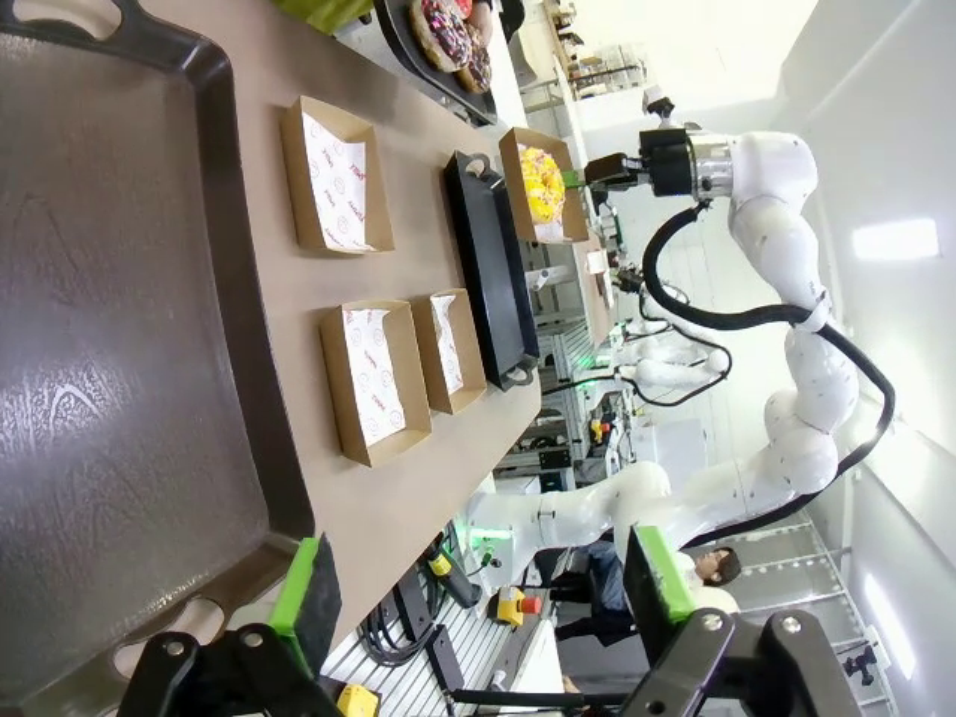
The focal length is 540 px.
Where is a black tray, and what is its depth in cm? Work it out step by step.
Location: (483, 200)
Opposite edges: (469, 156), (517, 384)
Size in pixels = sqrt((517 - 469)^2 + (384 - 156)^2) = 233 px
Real size ≈ 40.8 cm
Distance = focal length * real size / size in pixels = 540 * 40.8 / 233 = 94.6 cm
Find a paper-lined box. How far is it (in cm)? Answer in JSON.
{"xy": [333, 168], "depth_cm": 50.5}
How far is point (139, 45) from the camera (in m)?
0.268
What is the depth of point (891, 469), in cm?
279.1
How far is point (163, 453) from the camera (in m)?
0.280
